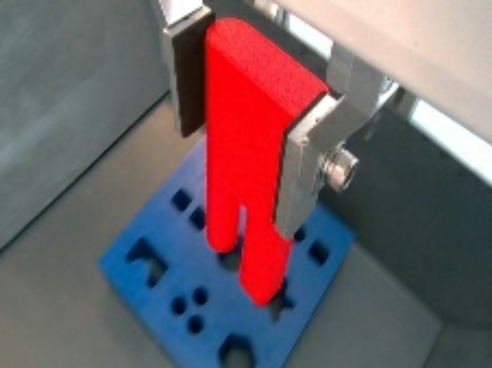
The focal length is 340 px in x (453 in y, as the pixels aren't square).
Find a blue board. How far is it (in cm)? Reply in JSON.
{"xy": [188, 295], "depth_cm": 40.0}
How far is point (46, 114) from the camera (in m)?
0.495
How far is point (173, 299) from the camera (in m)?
0.399
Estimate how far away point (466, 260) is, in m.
0.381
